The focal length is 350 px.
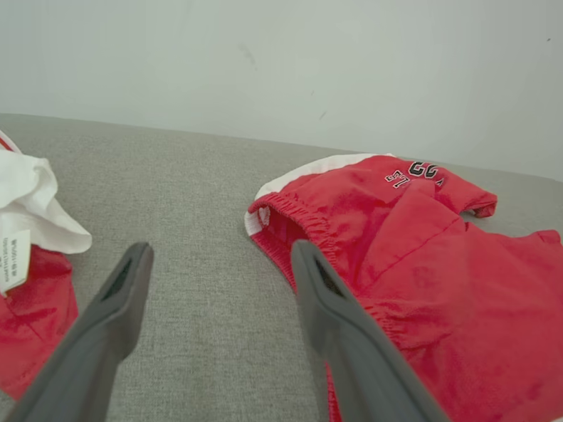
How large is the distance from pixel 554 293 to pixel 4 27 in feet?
2.325

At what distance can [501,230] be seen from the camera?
36.0cm

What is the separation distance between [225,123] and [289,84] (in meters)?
0.128

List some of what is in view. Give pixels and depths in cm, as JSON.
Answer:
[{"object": "gathered elastic waistband", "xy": [320, 227], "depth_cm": 22.0}, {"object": "small white care label", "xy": [8, 260], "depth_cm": 13.0}]

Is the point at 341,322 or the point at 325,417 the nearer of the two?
the point at 341,322

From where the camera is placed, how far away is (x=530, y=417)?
7.81 inches

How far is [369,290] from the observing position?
0.231 meters

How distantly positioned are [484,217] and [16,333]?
0.388m

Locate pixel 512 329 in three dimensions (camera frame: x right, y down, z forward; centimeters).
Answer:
(14.4, 7.5, 24.9)

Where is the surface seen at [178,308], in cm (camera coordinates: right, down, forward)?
(-5.9, 5.6, 19.4)

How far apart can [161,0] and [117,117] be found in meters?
0.198

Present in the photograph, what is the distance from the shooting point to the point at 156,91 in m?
0.553

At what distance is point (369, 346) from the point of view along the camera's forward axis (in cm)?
7.5

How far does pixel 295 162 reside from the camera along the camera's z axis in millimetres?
385

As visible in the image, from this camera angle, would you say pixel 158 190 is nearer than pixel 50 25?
Yes

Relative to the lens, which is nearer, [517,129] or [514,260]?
[514,260]

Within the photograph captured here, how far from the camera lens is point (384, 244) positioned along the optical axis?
0.828 feet

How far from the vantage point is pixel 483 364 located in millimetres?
221
